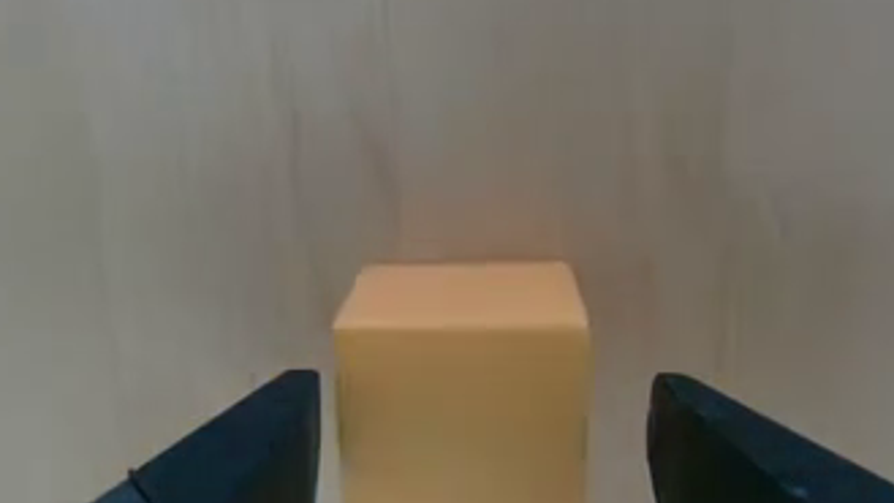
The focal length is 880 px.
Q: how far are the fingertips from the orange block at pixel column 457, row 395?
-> 0.3 inches
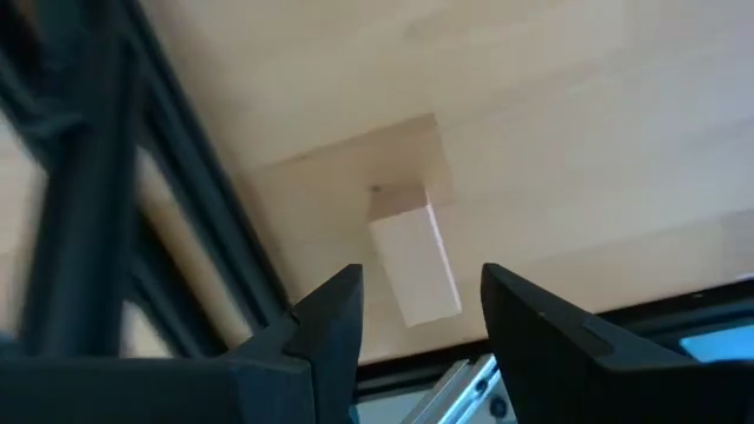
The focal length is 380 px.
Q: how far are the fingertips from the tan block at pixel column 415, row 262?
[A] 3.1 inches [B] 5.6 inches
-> [A] 3.1 inches
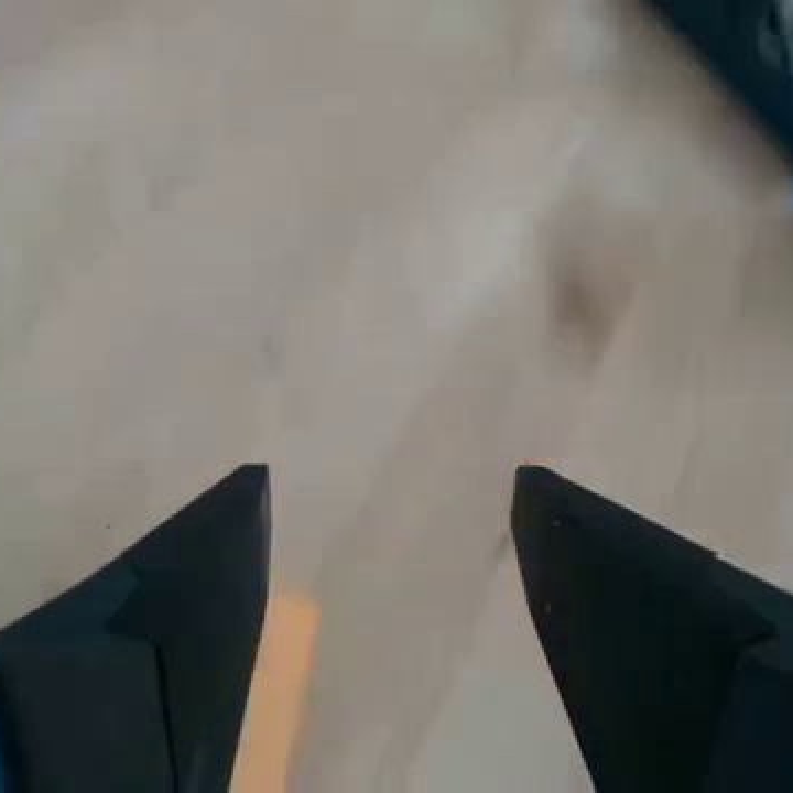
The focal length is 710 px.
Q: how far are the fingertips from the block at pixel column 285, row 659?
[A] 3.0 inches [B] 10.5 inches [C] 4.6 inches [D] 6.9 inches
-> [A] 3.0 inches
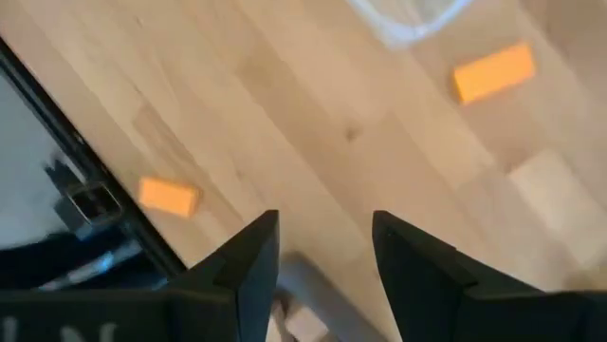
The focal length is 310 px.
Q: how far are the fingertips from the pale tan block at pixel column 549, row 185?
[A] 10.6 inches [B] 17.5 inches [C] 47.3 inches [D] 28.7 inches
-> [A] 10.6 inches
